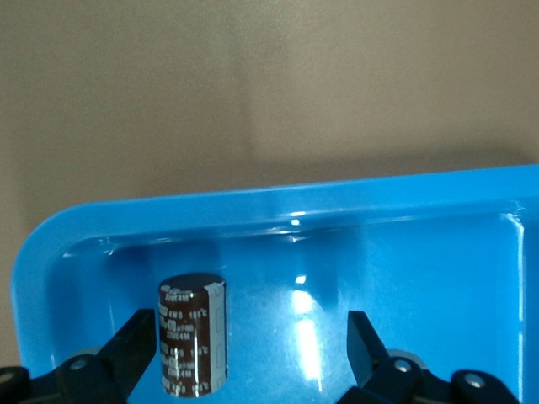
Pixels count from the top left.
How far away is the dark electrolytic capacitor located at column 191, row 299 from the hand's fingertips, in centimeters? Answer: 4.7 cm
